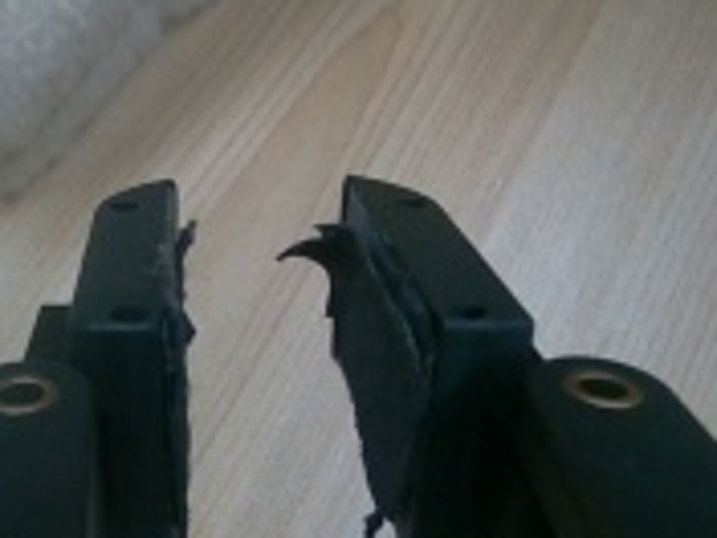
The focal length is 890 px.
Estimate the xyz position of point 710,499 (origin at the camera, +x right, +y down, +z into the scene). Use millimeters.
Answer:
(25, 16, 68)

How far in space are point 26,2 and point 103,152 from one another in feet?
0.12

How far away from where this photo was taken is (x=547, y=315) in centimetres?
18.3

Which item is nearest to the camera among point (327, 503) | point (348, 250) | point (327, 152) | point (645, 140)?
point (348, 250)

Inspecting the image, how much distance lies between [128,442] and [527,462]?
3.5cm

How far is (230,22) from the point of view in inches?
7.25

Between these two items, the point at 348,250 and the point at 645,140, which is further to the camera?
the point at 645,140

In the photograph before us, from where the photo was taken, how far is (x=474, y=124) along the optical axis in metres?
0.19

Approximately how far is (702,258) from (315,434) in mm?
90

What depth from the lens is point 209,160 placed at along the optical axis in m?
0.17

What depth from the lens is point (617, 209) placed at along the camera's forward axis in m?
0.19

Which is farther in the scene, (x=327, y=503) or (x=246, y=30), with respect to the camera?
(x=246, y=30)

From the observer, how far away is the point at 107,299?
81 millimetres

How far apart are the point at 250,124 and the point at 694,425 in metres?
0.12

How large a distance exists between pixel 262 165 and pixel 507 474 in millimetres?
105

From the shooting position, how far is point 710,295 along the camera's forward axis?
0.636ft

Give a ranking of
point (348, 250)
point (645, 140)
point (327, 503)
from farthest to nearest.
point (645, 140), point (327, 503), point (348, 250)

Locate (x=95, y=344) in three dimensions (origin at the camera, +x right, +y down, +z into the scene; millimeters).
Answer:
(-24, 7, 77)

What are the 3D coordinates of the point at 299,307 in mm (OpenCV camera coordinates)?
(-12, 7, 170)

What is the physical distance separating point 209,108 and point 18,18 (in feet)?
0.15

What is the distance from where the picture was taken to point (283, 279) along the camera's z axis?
0.559ft

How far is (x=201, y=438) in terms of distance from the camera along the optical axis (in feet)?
0.52

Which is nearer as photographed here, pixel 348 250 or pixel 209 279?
pixel 348 250
